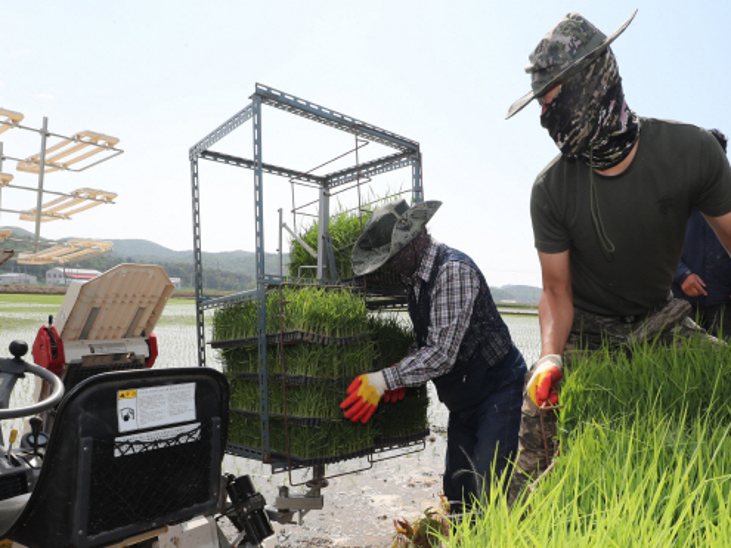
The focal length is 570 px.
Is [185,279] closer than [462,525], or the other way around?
[462,525]

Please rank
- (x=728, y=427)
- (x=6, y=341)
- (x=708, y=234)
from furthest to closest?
(x=6, y=341) → (x=708, y=234) → (x=728, y=427)

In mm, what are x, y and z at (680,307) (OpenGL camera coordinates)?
(1386, -152, -2560)

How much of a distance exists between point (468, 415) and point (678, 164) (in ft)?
5.94

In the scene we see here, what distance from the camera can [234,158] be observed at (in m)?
4.30

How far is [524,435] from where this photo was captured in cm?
188

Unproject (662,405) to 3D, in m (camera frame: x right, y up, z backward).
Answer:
(0.81, -0.36, -1.58)

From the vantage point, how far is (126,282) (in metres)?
3.12

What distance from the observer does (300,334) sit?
3.06 metres

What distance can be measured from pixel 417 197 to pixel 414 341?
1.29 metres

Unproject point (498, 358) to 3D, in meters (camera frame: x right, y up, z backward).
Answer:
(0.79, -0.50, -3.39)

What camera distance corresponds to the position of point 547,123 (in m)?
2.28

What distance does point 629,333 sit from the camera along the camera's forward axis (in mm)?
2525

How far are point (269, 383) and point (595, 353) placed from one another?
1.83m

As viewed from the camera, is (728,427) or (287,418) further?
(287,418)

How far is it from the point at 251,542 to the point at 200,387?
1498 millimetres

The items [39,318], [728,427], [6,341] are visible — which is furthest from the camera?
[39,318]

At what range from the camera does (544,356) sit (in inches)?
79.7

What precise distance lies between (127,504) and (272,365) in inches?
58.4

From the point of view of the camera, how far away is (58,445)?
1641mm

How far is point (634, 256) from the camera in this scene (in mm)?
2440

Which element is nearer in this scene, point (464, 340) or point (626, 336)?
point (626, 336)

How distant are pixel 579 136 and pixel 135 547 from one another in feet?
8.69
